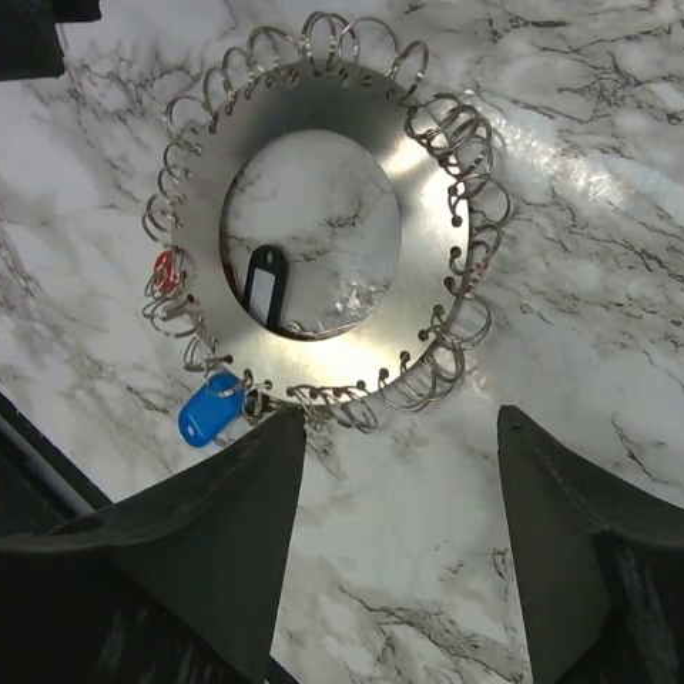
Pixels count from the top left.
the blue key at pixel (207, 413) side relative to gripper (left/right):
left
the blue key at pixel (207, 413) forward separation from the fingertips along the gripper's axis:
6.6 cm
